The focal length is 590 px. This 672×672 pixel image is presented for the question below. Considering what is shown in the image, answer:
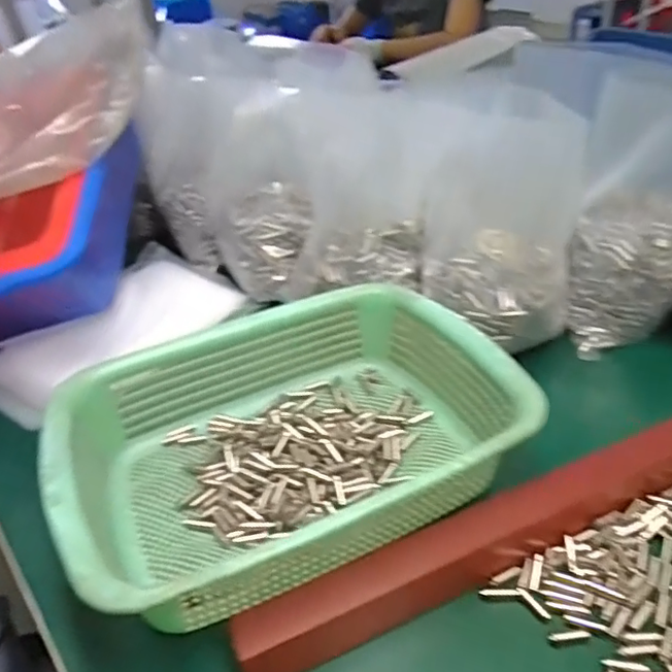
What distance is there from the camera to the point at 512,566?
36.0 centimetres

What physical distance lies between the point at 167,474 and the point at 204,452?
0.102ft

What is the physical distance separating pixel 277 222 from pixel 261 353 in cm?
18.8

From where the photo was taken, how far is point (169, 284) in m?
0.661

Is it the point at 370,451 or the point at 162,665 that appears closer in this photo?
the point at 162,665

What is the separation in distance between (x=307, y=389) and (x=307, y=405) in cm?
2.1

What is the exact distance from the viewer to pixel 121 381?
0.443m

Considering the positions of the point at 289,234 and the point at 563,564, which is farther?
the point at 289,234

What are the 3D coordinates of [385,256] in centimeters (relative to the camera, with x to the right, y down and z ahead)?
(4.5, -7.2, 53.8)

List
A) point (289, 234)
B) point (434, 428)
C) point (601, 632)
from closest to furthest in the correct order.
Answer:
point (601, 632) < point (434, 428) < point (289, 234)

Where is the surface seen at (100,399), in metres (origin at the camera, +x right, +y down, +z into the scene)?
(-0.173, 0.047, 0.437)

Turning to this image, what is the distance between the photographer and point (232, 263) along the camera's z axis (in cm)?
64.6

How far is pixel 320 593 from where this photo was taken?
326 millimetres

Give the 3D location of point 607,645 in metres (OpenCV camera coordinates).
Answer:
(0.146, 0.166, 0.321)

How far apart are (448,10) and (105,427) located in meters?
1.307

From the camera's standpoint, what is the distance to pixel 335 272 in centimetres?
53.2

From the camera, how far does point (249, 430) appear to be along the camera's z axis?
464mm

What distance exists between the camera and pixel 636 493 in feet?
1.273

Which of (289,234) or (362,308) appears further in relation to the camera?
(289,234)

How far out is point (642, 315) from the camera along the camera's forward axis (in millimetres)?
508

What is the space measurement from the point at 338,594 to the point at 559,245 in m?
0.331

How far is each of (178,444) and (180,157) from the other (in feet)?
1.176

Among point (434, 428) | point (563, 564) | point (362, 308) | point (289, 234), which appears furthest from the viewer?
point (289, 234)
